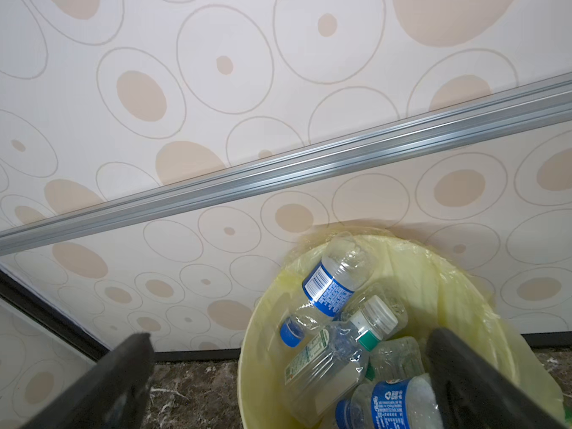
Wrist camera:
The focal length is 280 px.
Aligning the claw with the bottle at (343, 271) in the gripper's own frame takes 7.0 cm to the right and 16.7 cm down.
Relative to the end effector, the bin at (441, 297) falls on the right.
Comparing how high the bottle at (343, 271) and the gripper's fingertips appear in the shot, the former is higher.
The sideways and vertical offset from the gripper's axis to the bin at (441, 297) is 18.8 cm to the right and 18.6 cm down.
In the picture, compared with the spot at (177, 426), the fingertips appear higher.
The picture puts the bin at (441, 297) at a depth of 34.7 cm.
